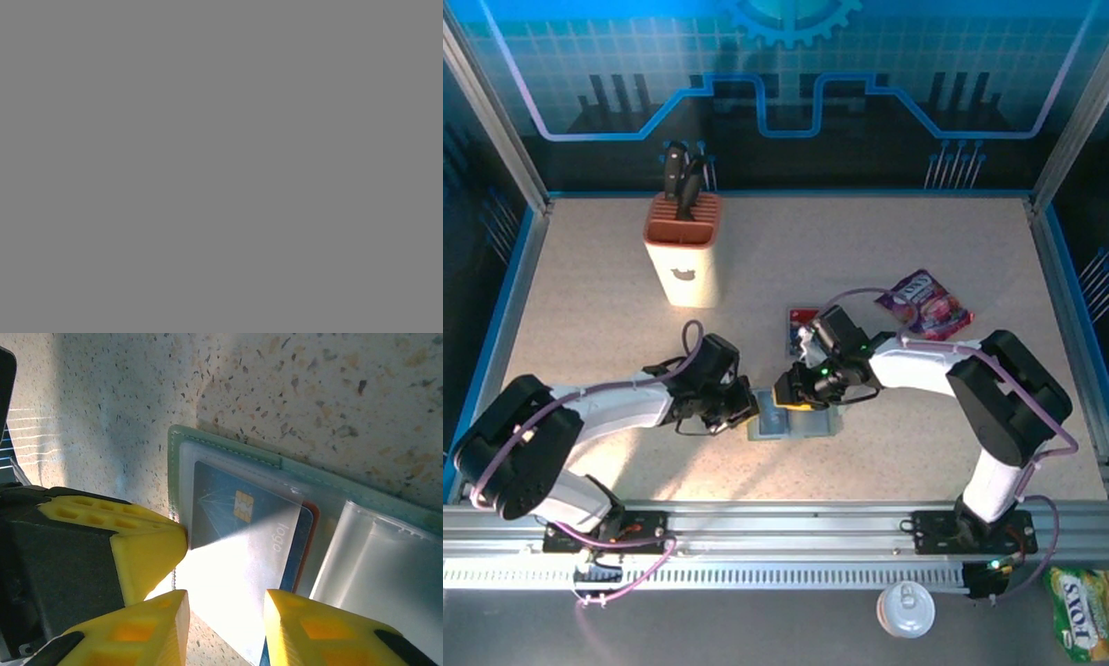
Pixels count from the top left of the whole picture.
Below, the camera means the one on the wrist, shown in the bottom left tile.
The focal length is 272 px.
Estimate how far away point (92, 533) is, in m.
0.10
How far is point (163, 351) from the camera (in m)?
0.12
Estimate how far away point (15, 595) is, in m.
0.10
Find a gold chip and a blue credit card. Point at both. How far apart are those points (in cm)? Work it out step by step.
Gold chip: pixel (242, 506), depth ≈ 10.2 cm
Blue credit card: pixel (215, 521), depth ≈ 11.6 cm
Gap in the image plane ≈ 1.2 cm
Depth gap = 11.6 - 10.2 = 1.4 cm
Distance = √(gap in the image plane² + depth gap²) = √(1.2² + 1.4²) = 1.8 cm
